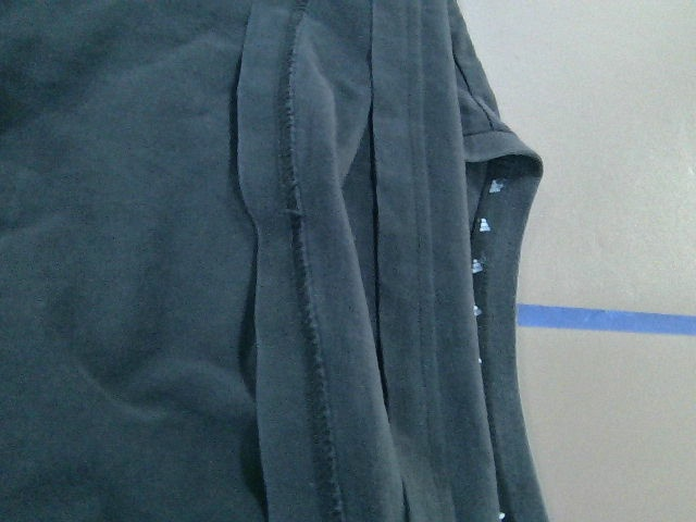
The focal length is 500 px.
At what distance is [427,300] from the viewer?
0.618 ft

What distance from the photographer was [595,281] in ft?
0.784

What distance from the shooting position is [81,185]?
0.528 ft

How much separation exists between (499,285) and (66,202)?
164 mm

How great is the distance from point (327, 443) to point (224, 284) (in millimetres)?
61

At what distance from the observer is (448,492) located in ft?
0.561

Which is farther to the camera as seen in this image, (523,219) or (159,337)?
(523,219)

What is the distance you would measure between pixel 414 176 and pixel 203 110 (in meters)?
0.083

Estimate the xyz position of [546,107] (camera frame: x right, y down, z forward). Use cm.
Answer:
(10.3, -7.9, 26.2)

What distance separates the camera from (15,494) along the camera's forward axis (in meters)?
0.130

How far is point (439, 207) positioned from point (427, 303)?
39 mm

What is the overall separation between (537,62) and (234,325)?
216 mm

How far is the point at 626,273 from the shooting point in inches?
9.75

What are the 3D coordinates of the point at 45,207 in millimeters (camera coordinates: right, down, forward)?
(-94, -16, 155)

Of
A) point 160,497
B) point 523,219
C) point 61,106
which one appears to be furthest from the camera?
point 523,219

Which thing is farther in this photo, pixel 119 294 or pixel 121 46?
pixel 121 46

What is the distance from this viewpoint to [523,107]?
0.257 metres

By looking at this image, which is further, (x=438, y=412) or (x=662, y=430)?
(x=662, y=430)

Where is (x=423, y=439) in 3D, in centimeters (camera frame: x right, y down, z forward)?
(2.6, 6.2, 17.3)

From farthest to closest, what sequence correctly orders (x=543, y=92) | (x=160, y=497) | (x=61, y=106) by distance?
1. (x=543, y=92)
2. (x=61, y=106)
3. (x=160, y=497)

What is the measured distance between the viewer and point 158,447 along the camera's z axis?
0.144 meters

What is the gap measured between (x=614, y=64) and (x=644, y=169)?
6.7 cm

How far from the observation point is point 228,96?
18.7cm
